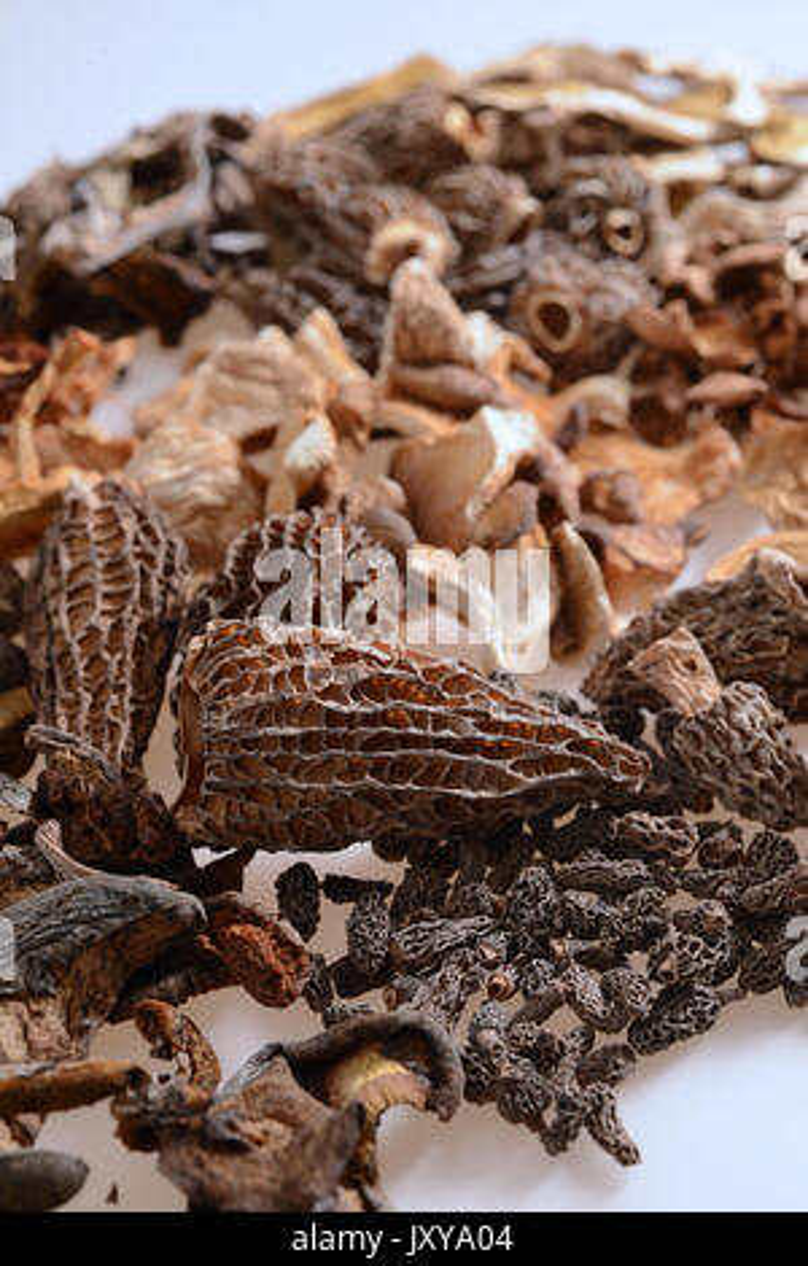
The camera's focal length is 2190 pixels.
- Quick sanity check: the surface at column 36, row 1006 more than 16cm out from the camera?
- Yes
- Find the distance between the dried mushroom stem seen at column 680, row 672 and the camera. [cm]
- It's roughly 32.0cm from the lens.
- checking depth order, the surface at column 750, row 281 or the dried morel mushroom seen at column 370, row 742 nearer the camera?
- Going with the dried morel mushroom seen at column 370, row 742.
- I'm wondering how far the dried mushroom stem seen at column 680, row 672 is from the dried morel mushroom seen at column 370, row 742. [cm]
- Approximately 4.8cm.
- Report the depth value at the surface at column 790, row 890. [cm]
- That's 29.8cm.
- Depth reading at the surface at column 12, row 1000, in cm?
- Looks like 28.2cm.
- The surface at column 12, row 1000 from the surface at column 36, row 1006, distance, in cm?
- Roughly 0.3cm.
- Find the distance between the surface at column 790, row 890 and the surface at column 750, row 281. [cm]
- About 15.8cm apart.
